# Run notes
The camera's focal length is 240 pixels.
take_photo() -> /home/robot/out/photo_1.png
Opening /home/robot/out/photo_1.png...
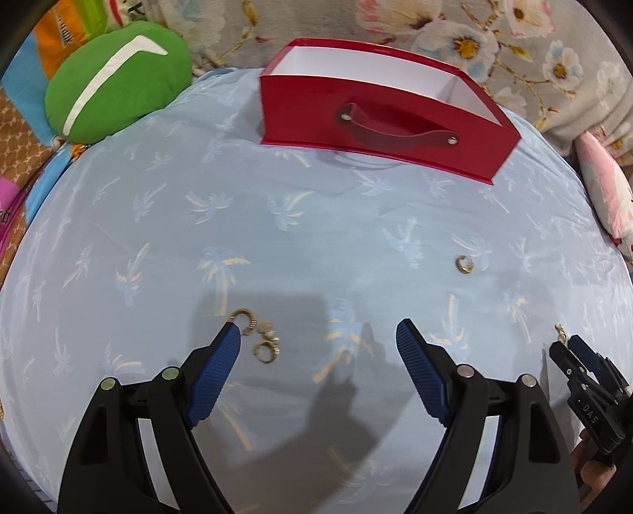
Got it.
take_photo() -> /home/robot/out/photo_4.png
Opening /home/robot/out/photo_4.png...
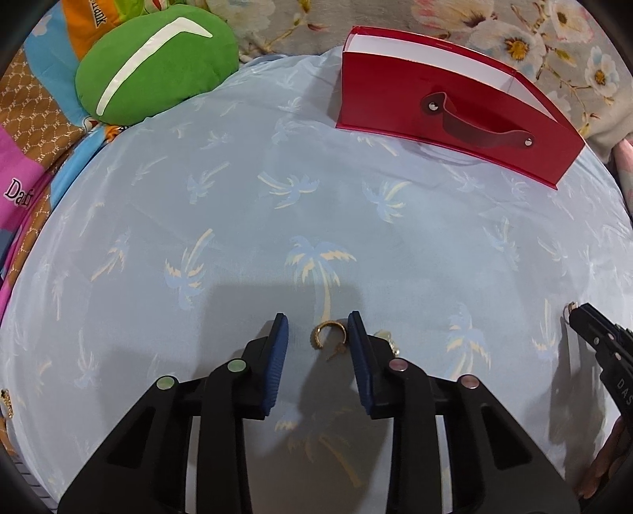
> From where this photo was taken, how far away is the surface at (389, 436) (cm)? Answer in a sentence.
From the viewpoint of this photo, the surface at (389, 436) is 9 cm away.
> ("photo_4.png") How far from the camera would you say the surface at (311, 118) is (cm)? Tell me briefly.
The depth of the surface at (311, 118) is 25 cm.
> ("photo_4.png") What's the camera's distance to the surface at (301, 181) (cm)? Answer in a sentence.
From the lens, the surface at (301, 181) is about 19 cm away.
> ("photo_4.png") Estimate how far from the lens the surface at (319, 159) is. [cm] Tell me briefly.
The surface at (319, 159) sits 21 cm from the camera.
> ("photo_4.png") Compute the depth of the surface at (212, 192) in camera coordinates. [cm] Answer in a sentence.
The surface at (212, 192) lies at roughly 19 cm from the camera.
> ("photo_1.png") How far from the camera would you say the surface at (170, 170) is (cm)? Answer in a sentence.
The range from the camera to the surface at (170, 170) is 24 cm.
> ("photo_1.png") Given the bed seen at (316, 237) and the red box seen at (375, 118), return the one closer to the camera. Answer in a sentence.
Between the bed seen at (316, 237) and the red box seen at (375, 118), the one more in the foreground is the bed.
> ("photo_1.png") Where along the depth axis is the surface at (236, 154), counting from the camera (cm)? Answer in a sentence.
The z-distance from the camera to the surface at (236, 154) is 25 cm.
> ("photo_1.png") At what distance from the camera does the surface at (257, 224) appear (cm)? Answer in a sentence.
Looking through the camera, the surface at (257, 224) is about 20 cm away.
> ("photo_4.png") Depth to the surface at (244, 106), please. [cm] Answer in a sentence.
From where the picture was taken, the surface at (244, 106) is about 28 cm away.
